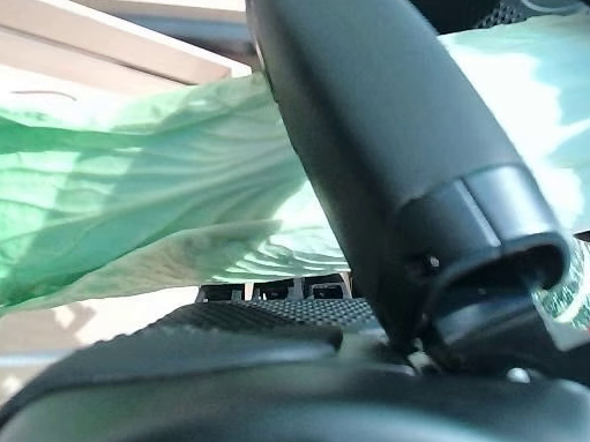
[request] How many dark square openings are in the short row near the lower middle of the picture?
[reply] Three
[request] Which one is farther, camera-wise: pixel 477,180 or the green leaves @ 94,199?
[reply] green leaves @ 94,199
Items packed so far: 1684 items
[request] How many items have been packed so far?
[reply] 1684 items
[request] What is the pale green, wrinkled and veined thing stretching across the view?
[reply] Leafy greens, like cabbage
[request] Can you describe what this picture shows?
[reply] A close view past black gripper parts shows a pale green, veined, cabbage-like leafy vegetable lying across the scene in bright light.
